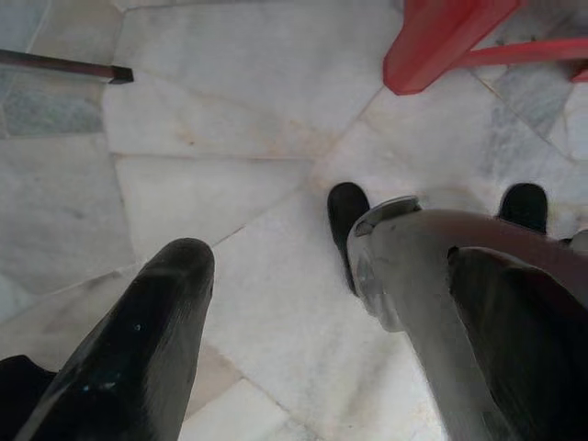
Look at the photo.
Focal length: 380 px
Question: What depth would a depth sensor at the camera report for the spot at 317,412?
Answer: ~65.8cm

Question: What depth would a depth sensor at the camera report for the spot at 144,79?
Answer: ~61.6cm

Question: What depth would a depth sensor at the camera report for the spot at 184,72?
Answer: ~61.2cm

Question: What depth would a depth sensor at the camera report for the spot at 271,132?
Answer: ~61.7cm

Question: What depth would a depth sensor at the camera report for the spot at 134,308?
Answer: ~6.4cm

Question: What depth would a depth sensor at the camera report for the spot at 521,35?
Answer: ~58.5cm

